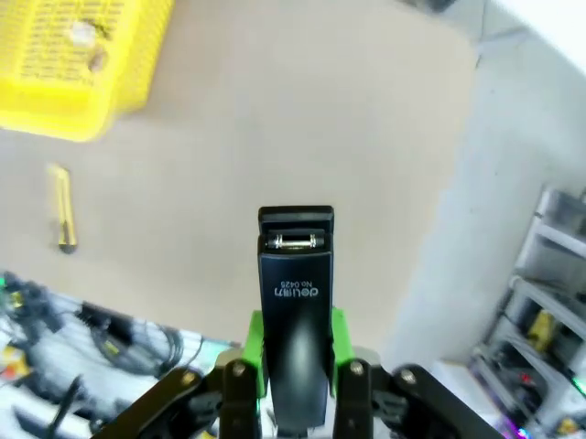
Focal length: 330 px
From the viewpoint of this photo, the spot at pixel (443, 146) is 44.5 centimetres away.
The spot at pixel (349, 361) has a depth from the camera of 10.5 centimetres.
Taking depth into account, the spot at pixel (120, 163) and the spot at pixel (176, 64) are 17.4 centimetres apart.
